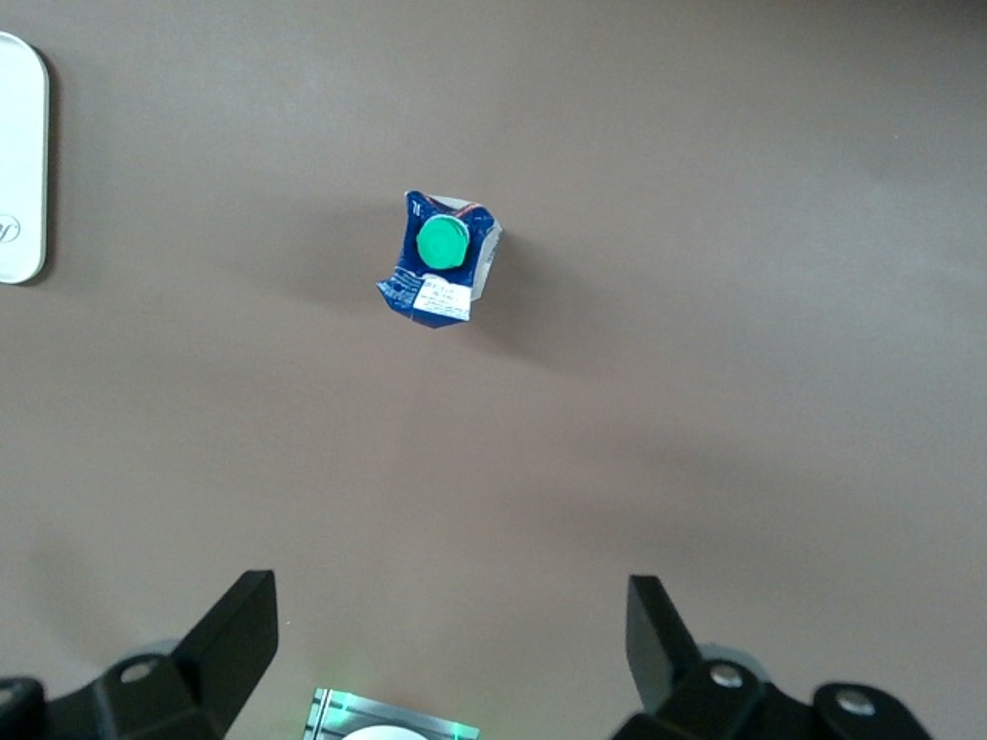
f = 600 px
- pixel of the milk: (440, 259)
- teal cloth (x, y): no teal cloth in view
